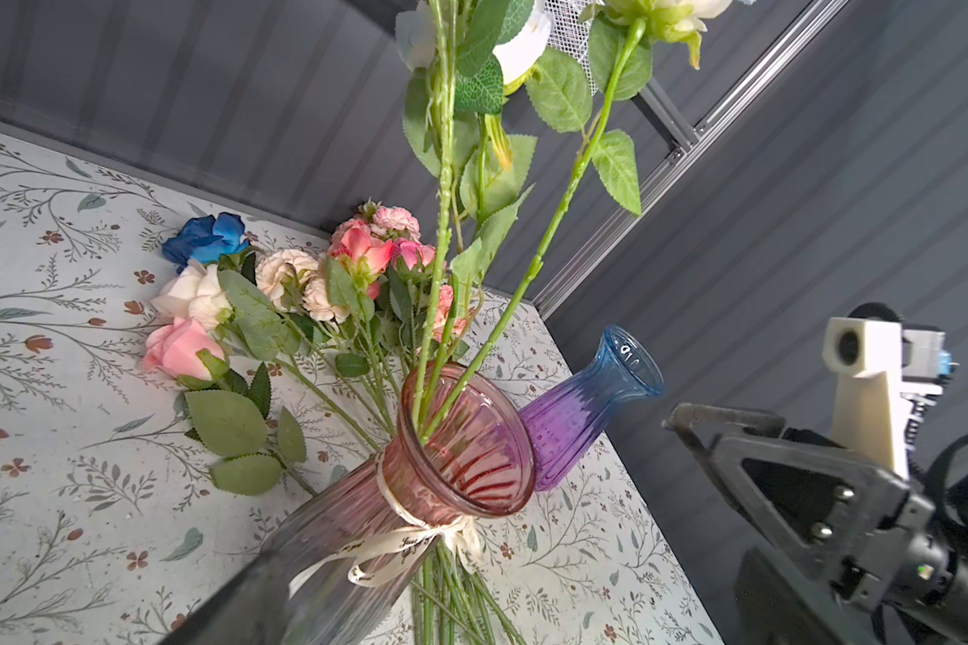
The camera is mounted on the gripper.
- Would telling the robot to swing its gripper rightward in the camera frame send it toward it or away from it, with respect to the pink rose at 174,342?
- away from it
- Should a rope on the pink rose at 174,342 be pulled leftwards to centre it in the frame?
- no
